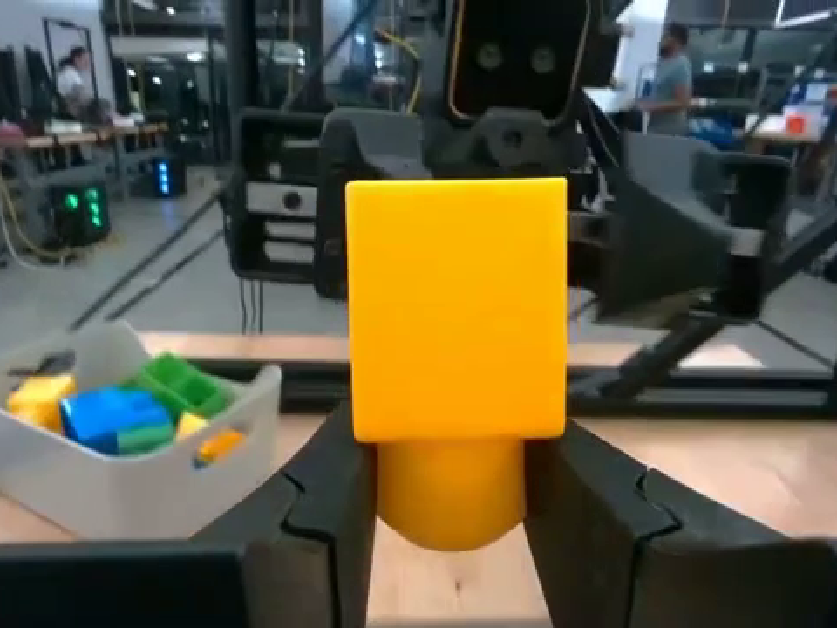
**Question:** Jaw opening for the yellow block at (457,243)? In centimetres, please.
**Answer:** 3.2

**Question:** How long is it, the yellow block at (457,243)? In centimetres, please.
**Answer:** 5.9

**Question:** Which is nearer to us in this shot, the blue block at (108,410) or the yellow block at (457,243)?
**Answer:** yellow block

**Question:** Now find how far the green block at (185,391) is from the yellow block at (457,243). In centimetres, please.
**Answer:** 36.4

